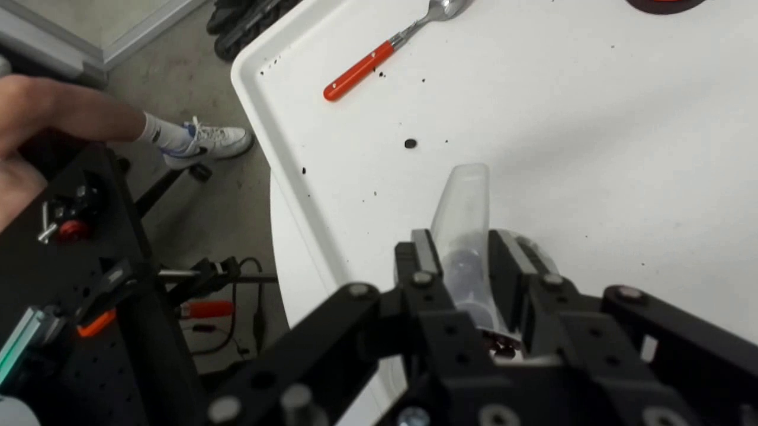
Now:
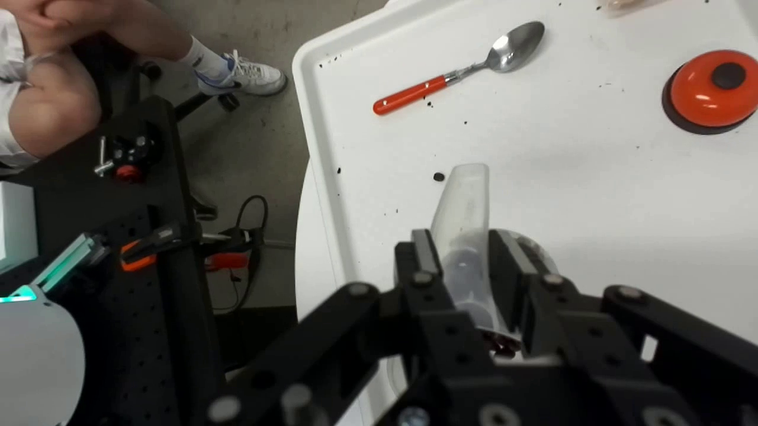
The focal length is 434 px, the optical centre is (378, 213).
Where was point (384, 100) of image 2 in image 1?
[333, 84]
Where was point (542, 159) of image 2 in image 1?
[516, 92]
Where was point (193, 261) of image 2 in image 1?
[160, 306]
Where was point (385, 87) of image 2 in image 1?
[331, 72]
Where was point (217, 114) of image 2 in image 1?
[191, 188]
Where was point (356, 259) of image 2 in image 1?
[343, 258]
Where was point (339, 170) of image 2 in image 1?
[303, 170]
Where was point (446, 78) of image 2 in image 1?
[392, 42]
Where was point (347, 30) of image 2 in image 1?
[279, 27]
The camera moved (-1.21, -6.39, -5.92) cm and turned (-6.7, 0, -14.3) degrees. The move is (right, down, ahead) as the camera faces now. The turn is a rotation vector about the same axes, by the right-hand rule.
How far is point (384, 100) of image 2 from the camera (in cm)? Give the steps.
Same point in image 1: (333, 84)
Lens distortion: small
Corrected for the turn = (333, 84) rotated by (6.7, 0, 14.3) degrees = (372, 19)
Disparity in y = 19 - 100 = -81 px
Pixels from centre = 19 - 213 = -194 px
Depth = (focal length · move down - pixels from centre · move ahead) / disparity = (434 · (-6.39) - (-194) · (-5.92)) / (-81) = (-2773.26 - 1148.48) / (-81) = -3921.74 / (-81) = 48.4 cm
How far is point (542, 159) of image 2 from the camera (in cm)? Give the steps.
Same point in image 1: (516, 92)
Lens distortion: small
Corrected for the turn = (516, 92) rotated by (6.7, 0, 14.3) degrees = (554, 76)
Disparity in y = 76 - 159 = -83 px
Pixels from centre = 76 - 213 = -137 px
Depth = (focal length · move down - pixels from centre · move ahead) / disparity = (434 · (-6.39) - (-137) · (-5.92)) / (-83) = (-2773.26 - 811.04) / (-83) = -3584.3 / (-83) = 43.2 cm
